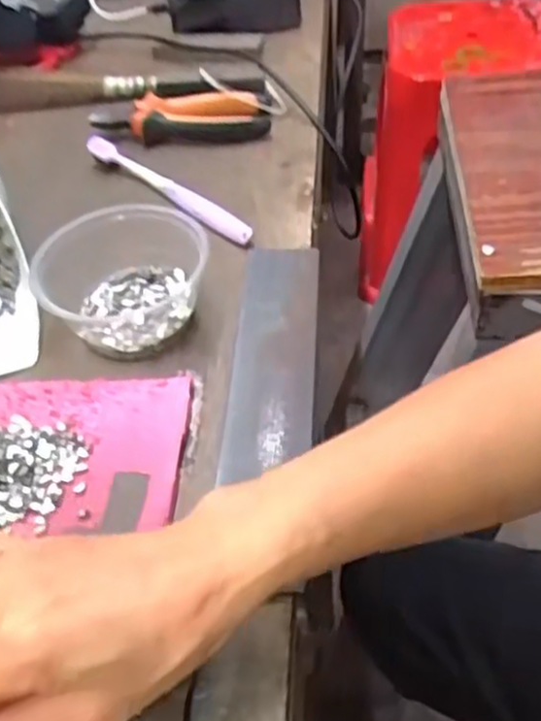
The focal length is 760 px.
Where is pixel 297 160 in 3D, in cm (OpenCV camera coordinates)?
(2.2, -15.9, 60.2)

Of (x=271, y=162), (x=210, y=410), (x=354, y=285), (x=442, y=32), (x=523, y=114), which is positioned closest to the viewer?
(x=210, y=410)

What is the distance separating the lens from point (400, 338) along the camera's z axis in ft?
3.344

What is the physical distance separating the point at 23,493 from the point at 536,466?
25.1 cm

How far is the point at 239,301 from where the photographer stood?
1.611 ft

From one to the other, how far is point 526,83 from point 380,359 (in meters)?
0.429

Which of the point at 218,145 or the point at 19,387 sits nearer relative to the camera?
the point at 19,387

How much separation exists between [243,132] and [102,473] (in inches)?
13.69

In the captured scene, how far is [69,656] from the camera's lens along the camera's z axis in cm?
26.4

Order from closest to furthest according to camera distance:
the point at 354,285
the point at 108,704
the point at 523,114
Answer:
the point at 108,704 < the point at 523,114 < the point at 354,285

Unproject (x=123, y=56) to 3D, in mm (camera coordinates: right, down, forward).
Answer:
(-150, -310, 768)

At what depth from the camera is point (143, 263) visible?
1.639ft

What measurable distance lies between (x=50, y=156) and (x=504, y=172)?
38.3cm

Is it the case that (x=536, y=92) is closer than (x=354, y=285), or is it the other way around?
(x=536, y=92)

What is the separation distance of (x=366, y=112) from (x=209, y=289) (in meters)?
1.573

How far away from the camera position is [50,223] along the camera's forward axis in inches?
24.39

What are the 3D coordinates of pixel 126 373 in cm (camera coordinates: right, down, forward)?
(-8.9, 0.8, 46.8)

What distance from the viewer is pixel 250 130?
633 mm

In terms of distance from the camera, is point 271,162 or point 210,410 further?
point 271,162

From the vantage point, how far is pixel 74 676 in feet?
0.872

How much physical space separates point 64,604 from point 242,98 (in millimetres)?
488

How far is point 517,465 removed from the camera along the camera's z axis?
32.2cm

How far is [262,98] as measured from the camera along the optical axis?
0.649m
